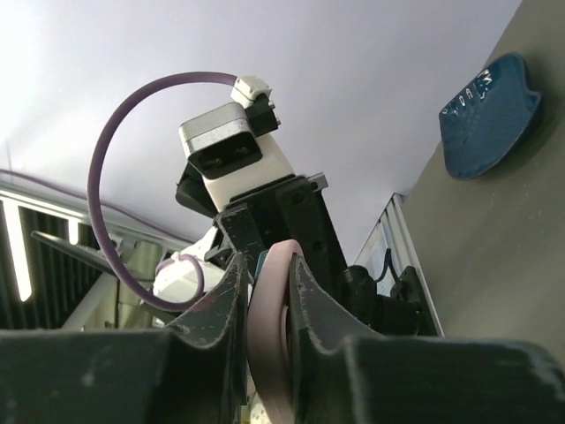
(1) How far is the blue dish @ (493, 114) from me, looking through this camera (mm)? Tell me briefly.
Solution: It's about 441 mm away.
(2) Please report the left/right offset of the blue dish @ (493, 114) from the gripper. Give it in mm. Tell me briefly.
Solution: About 276 mm right.
